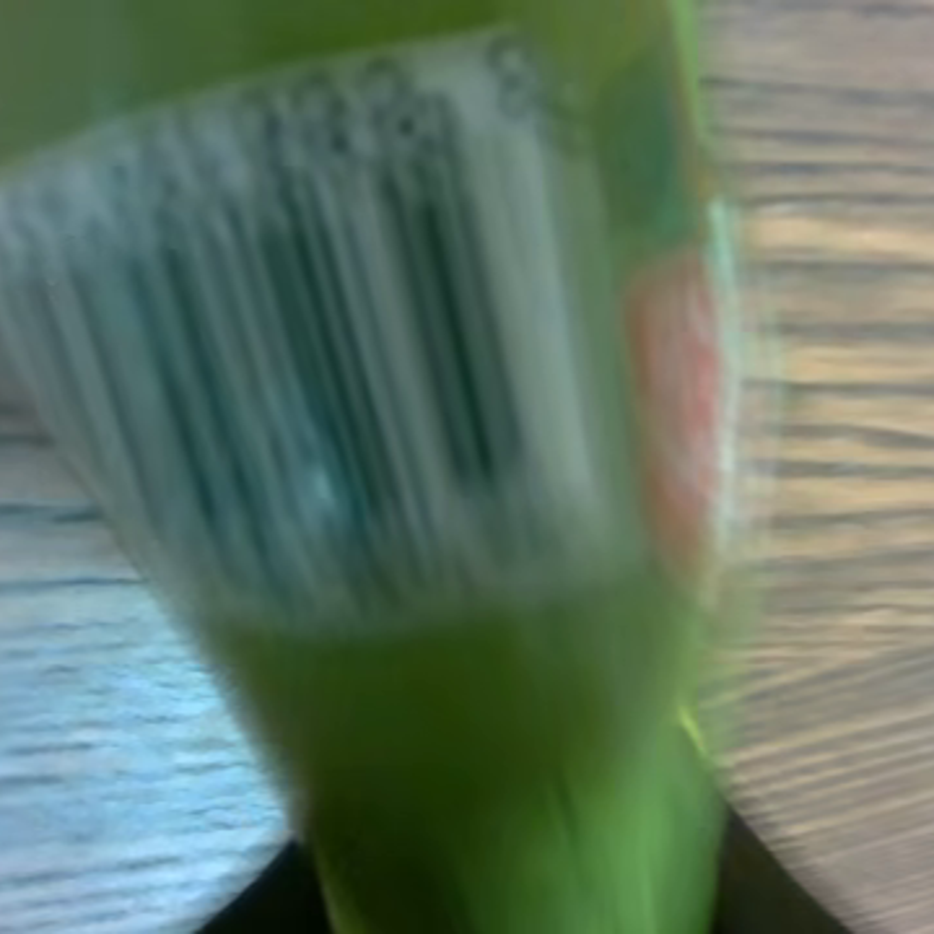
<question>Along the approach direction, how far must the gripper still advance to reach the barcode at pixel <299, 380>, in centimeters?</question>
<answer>1.3 cm</answer>
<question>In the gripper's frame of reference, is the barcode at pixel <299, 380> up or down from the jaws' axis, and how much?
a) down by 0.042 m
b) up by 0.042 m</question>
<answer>b</answer>
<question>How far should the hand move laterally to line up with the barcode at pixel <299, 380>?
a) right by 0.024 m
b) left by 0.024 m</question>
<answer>b</answer>
